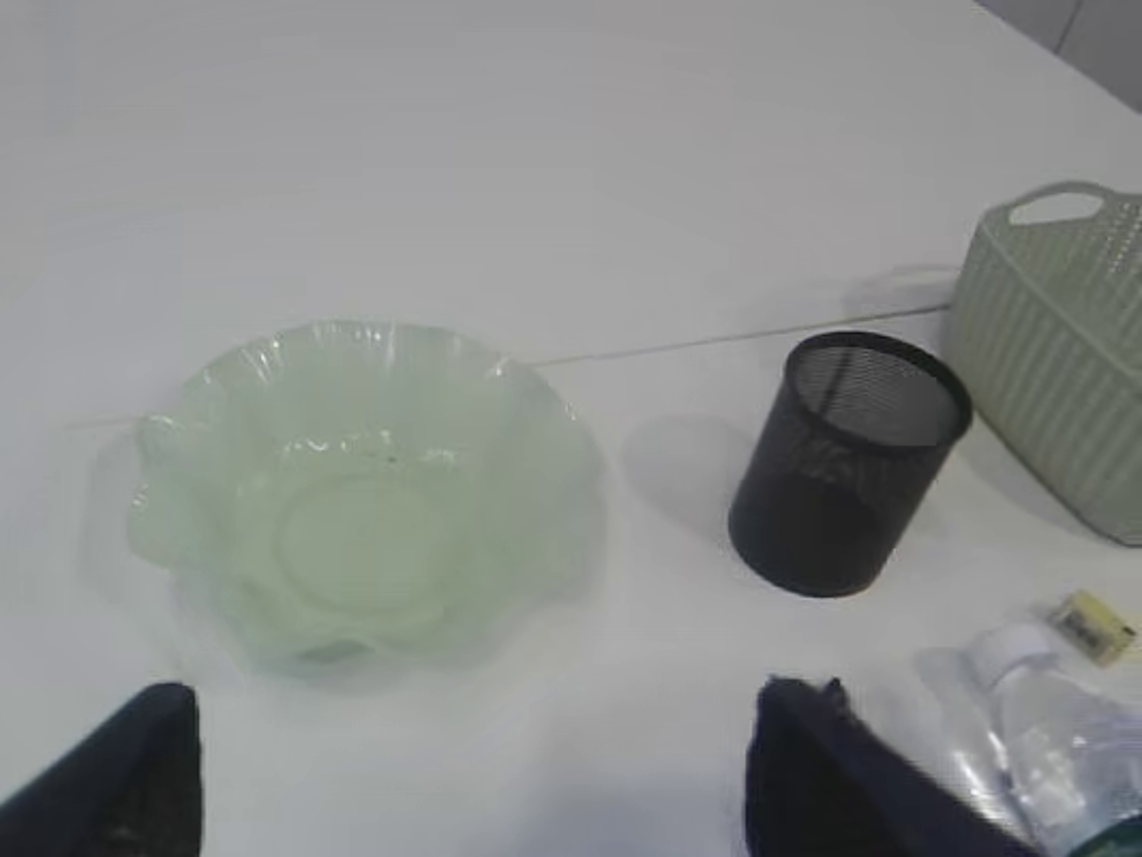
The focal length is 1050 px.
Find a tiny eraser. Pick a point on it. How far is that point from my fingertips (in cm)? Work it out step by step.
Where the fingertips would meet: pixel (476, 756), depth ≈ 12.0 cm
Tiny eraser: pixel (1093, 624), depth ≈ 50.1 cm
Ahead = object depth - fingertip depth = 50.1 - 12.0 = 38.1 cm
Right of the fingertips ≈ 29.8 cm
Down from the fingertips ≈ 3.7 cm
Straight-line distance = sqrt(ahead^2 + right^2 + down^2) = sqrt(38.1^2 + 29.8^2 + 3.7^2) = 48.5 cm
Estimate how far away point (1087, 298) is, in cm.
67.1
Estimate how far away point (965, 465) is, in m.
0.598
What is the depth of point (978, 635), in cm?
51.3
